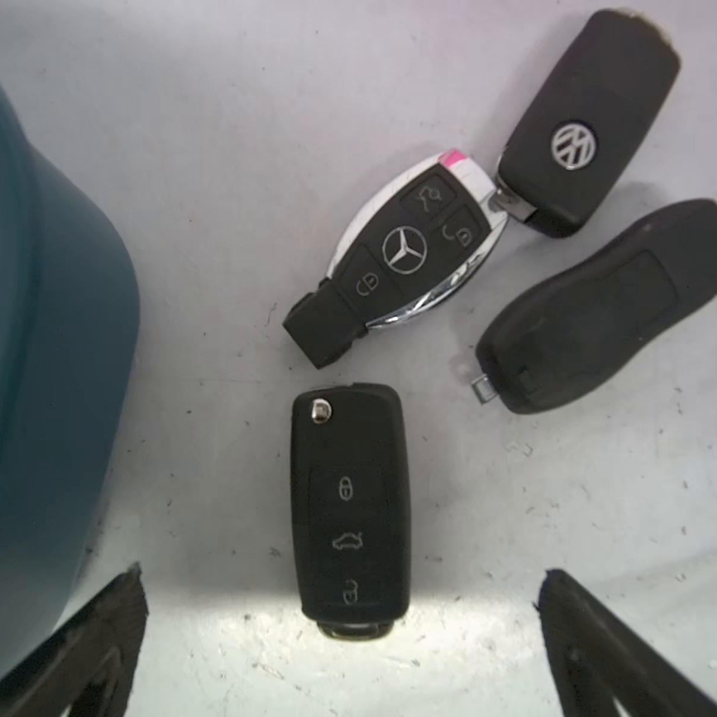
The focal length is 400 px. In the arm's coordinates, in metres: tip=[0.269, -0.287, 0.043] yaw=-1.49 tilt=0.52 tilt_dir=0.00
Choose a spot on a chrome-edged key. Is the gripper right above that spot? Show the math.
Chrome-edged key: pixel (410, 248)
Going straight down, the gripper lands at: (331, 559)
Gap right in the image ≈ 0.024 m
Gap up in the image ≈ 0.081 m
Image right, in the arm's axes = (cos(yaw), sin(yaw)) = (cos(-1.49), sin(-1.49)) = (0.081, -0.997)
Image up, in the arm's axes = (-sin(yaw), cos(yaw)) = (0.997, 0.081)
Move = gap right × image right + gap up × image up = 0.024 × (0.081, -0.997) + 0.081 × (0.997, 0.081) = (0.083, -0.017) m
Goal = tip + move = (0.269, -0.287) + (0.083, -0.017) = (0.352, -0.304) m
Distance to move = √(0.083² + (-0.017)²) = 0.085 m
Lined up (within 0.02 m)? 0.085 ≥ 0.02, so no
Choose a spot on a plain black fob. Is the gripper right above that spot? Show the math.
Plain black fob: pixel (609, 305)
Going straight down, the gripper lands at: (331, 559)
Gap right in the image ≈ 0.076 m
Gap up in the image ≈ 0.065 m
Image right, in the arm's axes = (cos(yaw), sin(yaw)) = (cos(-1.49), sin(-1.49)) = (0.081, -0.997)
Image up, in the arm's axes = (-sin(yaw), cos(yaw)) = (0.997, 0.081)
Move = gap right × image right + gap up × image up = 0.076 × (0.081, -0.997) + 0.065 × (0.997, 0.081) = (0.071, -0.071) m
Goal = tip + move = (0.269, -0.287) + (0.071, -0.071) = (0.340, -0.358) m
Distance to move = √(0.071² + (-0.071)²) = 0.100 m
Lined up (within 0.02 m)? 0.100 ≥ 0.02, so no
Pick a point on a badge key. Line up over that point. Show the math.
Badge key: pixel (591, 123)
Going straight down, the gripper lands at: (331, 559)
Gap right in the image ≈ 0.074 m
Gap up in the image ≈ 0.113 m
Image right, in the arm's axes = (cos(yaw), sin(yaw)) = (cos(-1.49), sin(-1.49)) = (0.081, -0.997)
Image up, in the arm's axes = (-sin(yaw), cos(yaw)) = (0.997, 0.081)
Move = gap right × image right + gap up × image up = 0.074 × (0.081, -0.997) + 0.113 × (0.997, 0.081) = (0.119, -0.065) m
Goal = tip + move = (0.269, -0.287) + (0.119, -0.065) = (0.388, -0.352) m
Distance to move = √(0.119² + (-0.065)²) = 0.136 m
Already lined up (within 0.02 m)? 0.136 ≥ 0.02, so no
